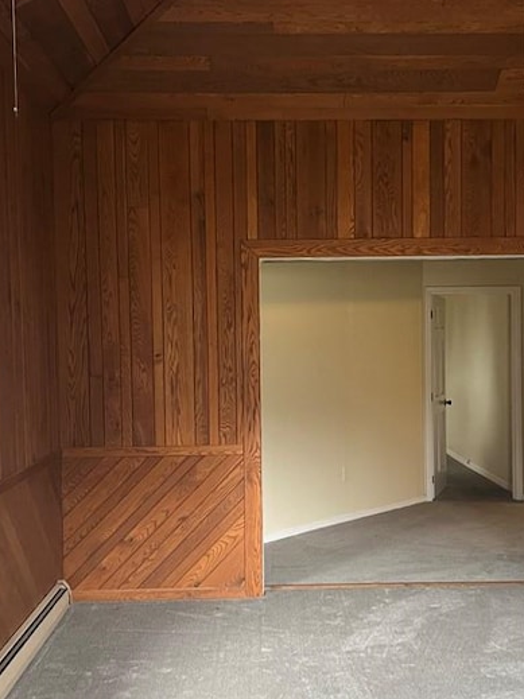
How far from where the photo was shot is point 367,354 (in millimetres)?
6424

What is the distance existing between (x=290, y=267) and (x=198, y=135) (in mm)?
1705

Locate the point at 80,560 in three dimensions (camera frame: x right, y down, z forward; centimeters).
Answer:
(-105, 122, 449)

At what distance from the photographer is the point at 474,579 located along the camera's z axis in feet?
15.2

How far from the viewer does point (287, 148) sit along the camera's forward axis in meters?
4.45

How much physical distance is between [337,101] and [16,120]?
1722 mm

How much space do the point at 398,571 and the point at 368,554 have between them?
0.43 metres

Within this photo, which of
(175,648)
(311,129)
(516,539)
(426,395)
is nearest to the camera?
(175,648)

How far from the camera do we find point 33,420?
4.02 metres

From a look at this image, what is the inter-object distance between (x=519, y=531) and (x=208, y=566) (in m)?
2.69

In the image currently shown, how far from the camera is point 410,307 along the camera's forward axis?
6722mm

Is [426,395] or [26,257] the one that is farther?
[426,395]

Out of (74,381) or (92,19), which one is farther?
(74,381)

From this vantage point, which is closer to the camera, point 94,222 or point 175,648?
point 175,648

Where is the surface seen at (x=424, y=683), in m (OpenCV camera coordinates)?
(0.69, 1.42, 3.23)

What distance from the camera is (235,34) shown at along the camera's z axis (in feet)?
13.0

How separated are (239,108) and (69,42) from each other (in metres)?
1.00

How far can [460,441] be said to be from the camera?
30.8 feet

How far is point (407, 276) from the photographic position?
6715 mm

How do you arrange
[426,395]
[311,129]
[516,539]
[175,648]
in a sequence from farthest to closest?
[426,395]
[516,539]
[311,129]
[175,648]

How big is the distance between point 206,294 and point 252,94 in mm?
1146

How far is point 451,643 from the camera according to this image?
12.0ft

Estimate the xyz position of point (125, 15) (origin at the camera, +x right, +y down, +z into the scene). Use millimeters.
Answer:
(-670, -1652, 3862)
